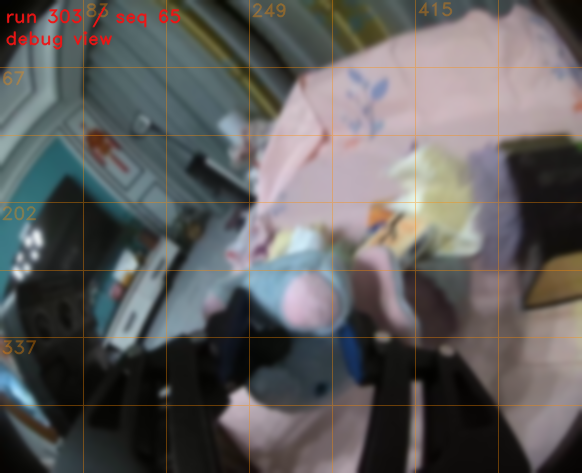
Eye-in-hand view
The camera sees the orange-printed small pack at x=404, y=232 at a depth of 196 millimetres.
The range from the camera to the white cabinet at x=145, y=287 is 1702 millimetres.
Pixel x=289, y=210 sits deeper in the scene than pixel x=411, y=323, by 377 millimetres.
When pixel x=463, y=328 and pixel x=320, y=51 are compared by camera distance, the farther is pixel x=320, y=51.
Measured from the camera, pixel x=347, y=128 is 531 millimetres away.
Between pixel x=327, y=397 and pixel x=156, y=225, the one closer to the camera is pixel x=327, y=397.
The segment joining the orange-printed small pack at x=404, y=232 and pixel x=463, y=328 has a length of 116 millimetres.
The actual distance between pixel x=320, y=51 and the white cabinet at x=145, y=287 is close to 2172 millimetres.
